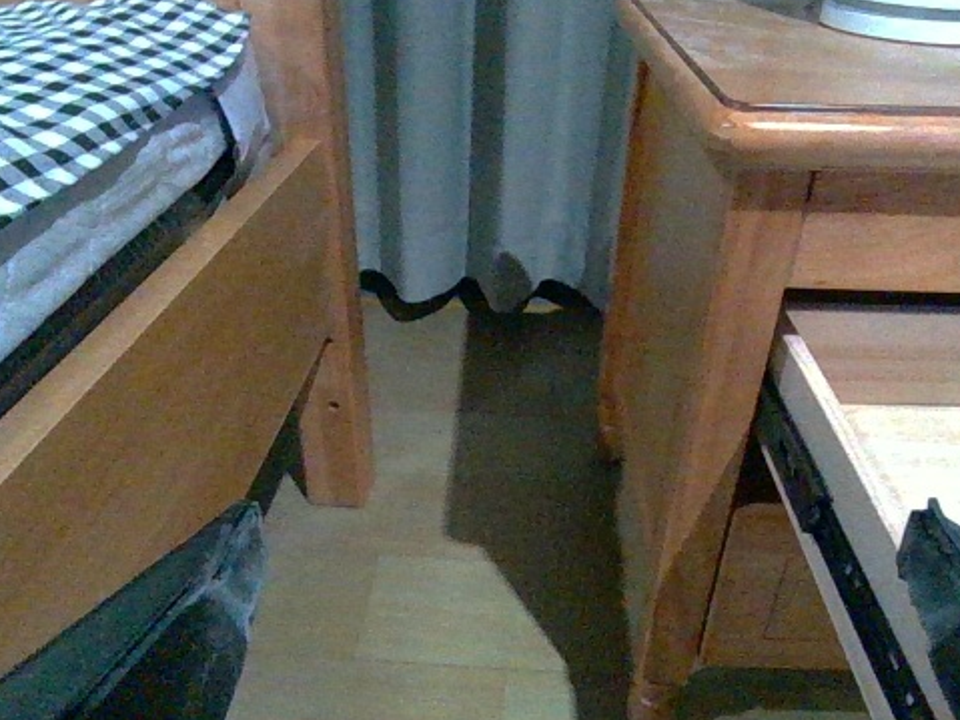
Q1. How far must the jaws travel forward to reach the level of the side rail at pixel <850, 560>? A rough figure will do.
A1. 0.16 m

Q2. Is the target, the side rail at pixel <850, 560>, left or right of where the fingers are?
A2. Right

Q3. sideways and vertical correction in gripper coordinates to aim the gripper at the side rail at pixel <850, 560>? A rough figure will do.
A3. 0.13 m to the right and 0.16 m down

